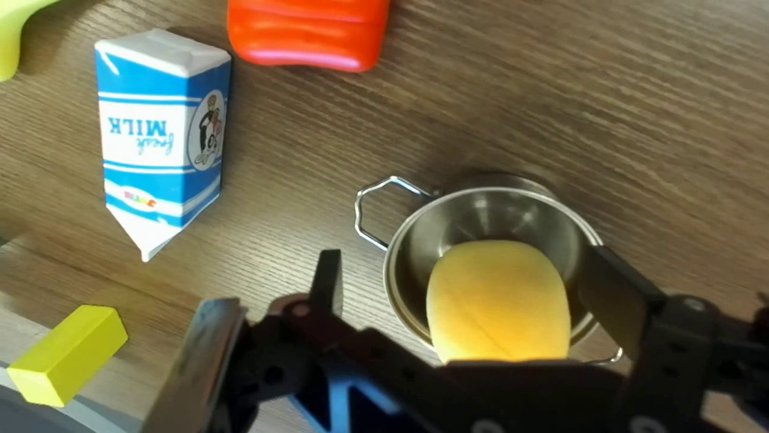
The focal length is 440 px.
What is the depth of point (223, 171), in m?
0.234
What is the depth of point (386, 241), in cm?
23.5
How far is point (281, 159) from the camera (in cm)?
22.4
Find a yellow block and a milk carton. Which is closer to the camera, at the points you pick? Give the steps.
Yellow block: pixel (62, 361), depth ~ 27.3 cm
Milk carton: pixel (161, 73), depth ~ 17.2 cm
Depths: 17.2 < 27.3
Answer: milk carton
